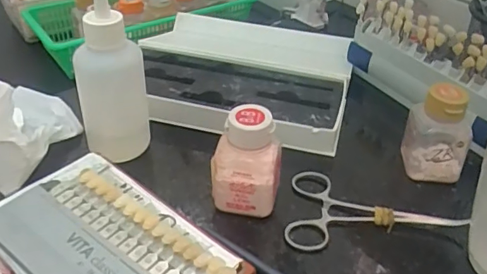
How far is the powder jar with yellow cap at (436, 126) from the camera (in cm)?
36.3
